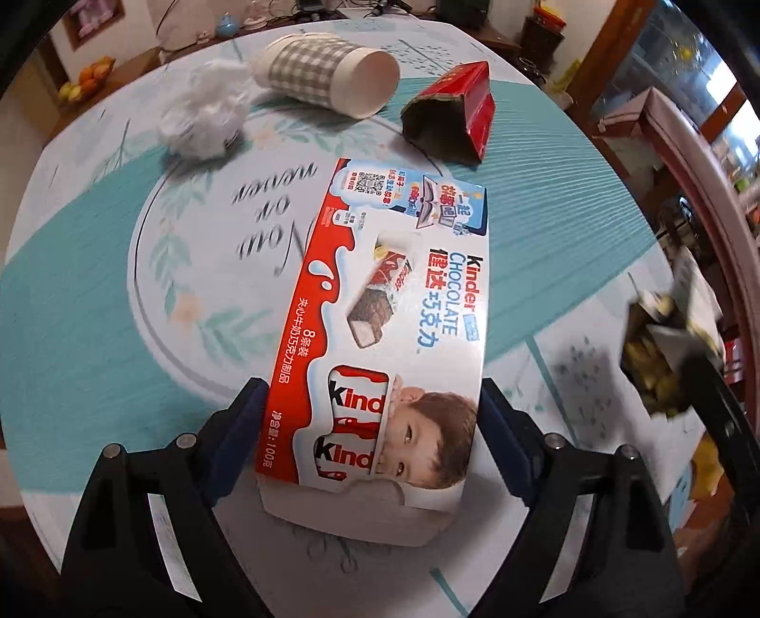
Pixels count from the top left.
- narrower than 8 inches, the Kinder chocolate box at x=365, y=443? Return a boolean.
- true
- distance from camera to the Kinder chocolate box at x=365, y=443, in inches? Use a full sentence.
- The Kinder chocolate box at x=365, y=443 has a depth from the camera of 3.9 inches.
